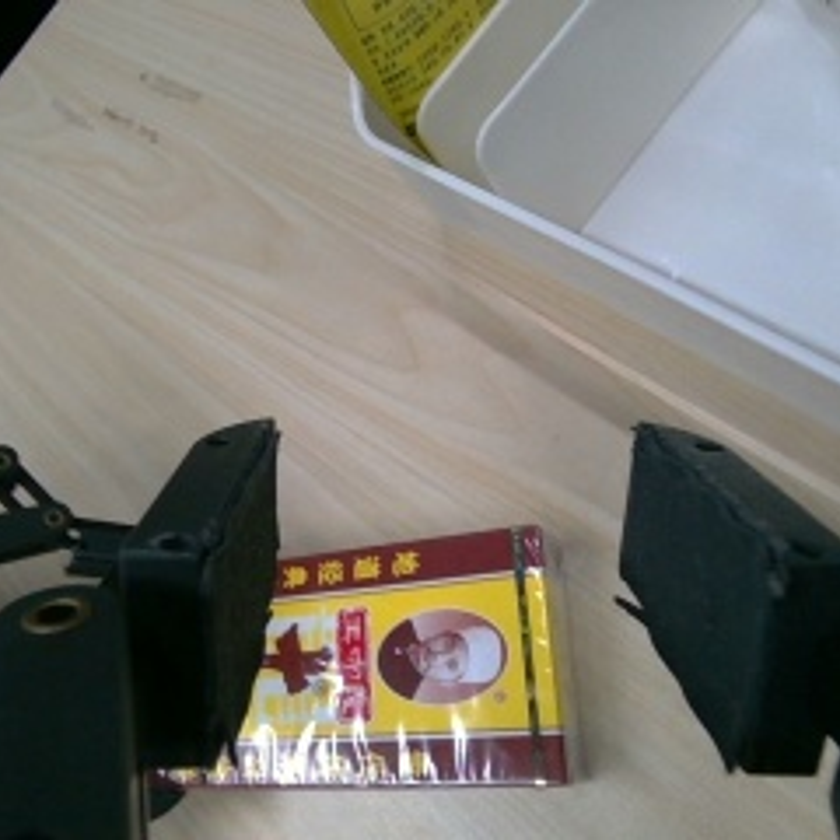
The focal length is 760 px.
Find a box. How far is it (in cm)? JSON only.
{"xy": [411, 684], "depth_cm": 18.5}
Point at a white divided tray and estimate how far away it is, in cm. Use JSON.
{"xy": [747, 232], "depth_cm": 21.0}
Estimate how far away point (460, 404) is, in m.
0.233
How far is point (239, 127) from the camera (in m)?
0.325
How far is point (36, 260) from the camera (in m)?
0.356
